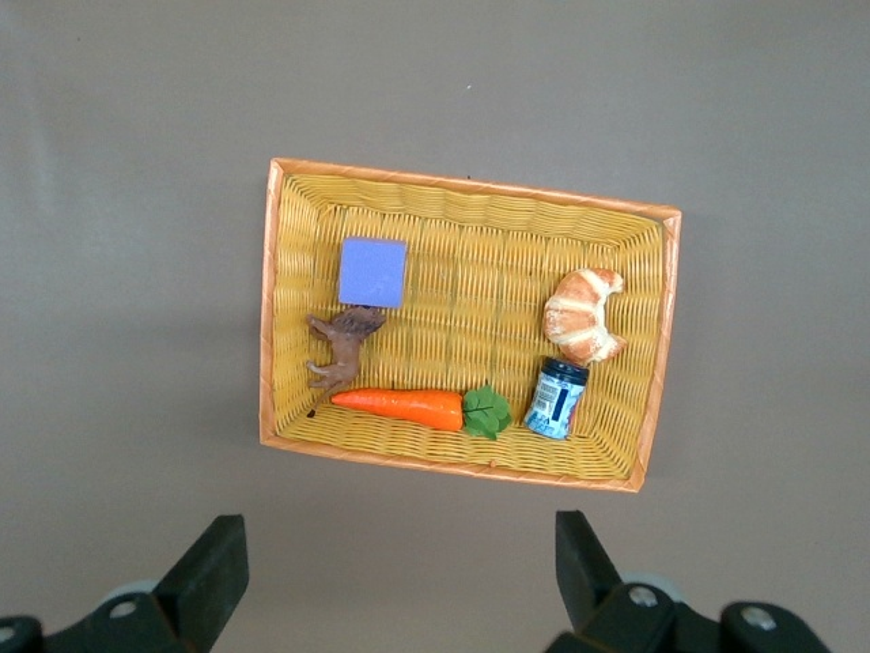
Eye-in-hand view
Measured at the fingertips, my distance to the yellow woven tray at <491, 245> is forty-two centimetres.
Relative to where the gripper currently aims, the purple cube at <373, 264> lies five centimetres to the left and eight centimetres up.
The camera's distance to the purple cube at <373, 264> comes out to fifty centimetres.
